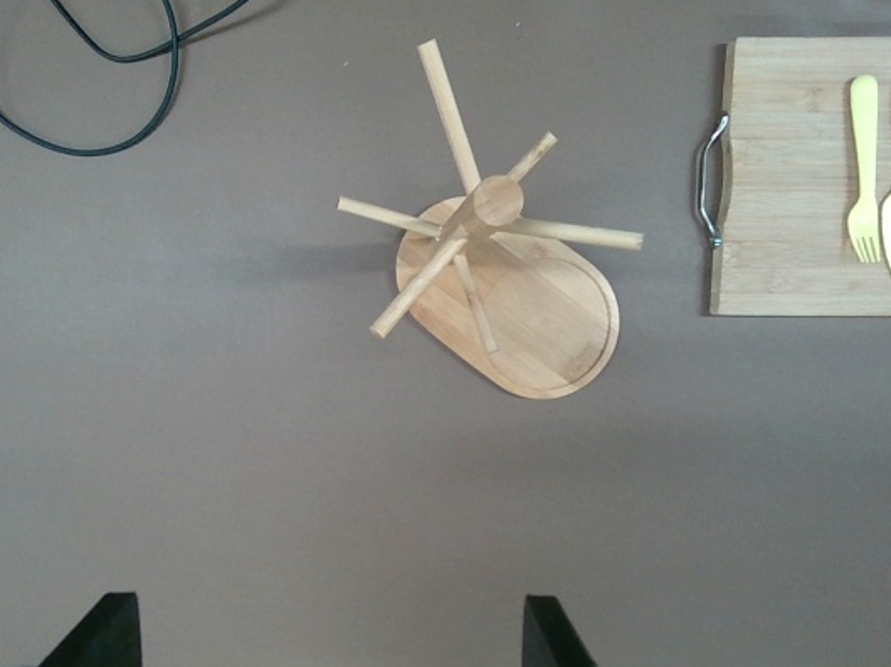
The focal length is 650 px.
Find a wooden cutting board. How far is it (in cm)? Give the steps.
Pixel: (787, 261)
Endpoints: (806, 39), (806, 315)
Size in the image = 315 - 39 = 276 px
Physical size ≈ 23.7 cm
Distance = focal length × physical size / size in the image = 650 × 23.7 / 276 = 55.8 cm
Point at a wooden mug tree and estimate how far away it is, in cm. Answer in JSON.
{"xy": [525, 308], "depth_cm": 59.3}
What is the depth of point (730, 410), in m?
0.610
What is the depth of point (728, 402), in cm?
60.9
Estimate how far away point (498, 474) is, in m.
0.618
